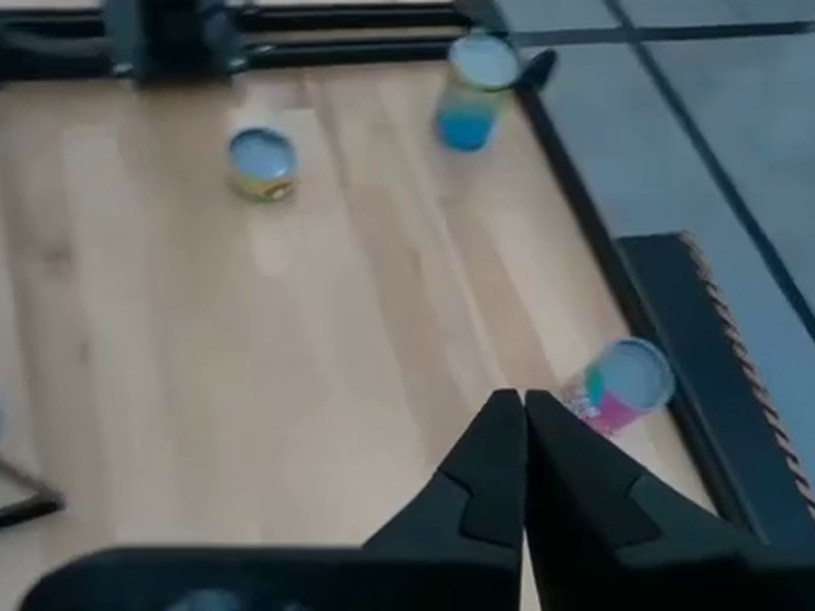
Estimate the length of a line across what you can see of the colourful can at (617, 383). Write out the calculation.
True span ~ 5.8 cm
Opposite edges: (596, 360), (645, 414)
Span in pixels = sqrt((645 - 596)**2 + (414 - 360)**2) = 73 px
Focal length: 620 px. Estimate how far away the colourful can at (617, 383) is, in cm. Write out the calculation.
Distance = focal length * true span / span in pixels = 620 * 5.8 / 73 = 49.3 cm
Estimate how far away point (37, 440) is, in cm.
45.1
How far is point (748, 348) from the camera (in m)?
1.787
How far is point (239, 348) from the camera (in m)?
0.521
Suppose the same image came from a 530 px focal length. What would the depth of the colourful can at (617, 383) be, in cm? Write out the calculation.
Distance = focal length * true span / span in pixels = 530 * 5.8 / 73 = 42.1 cm
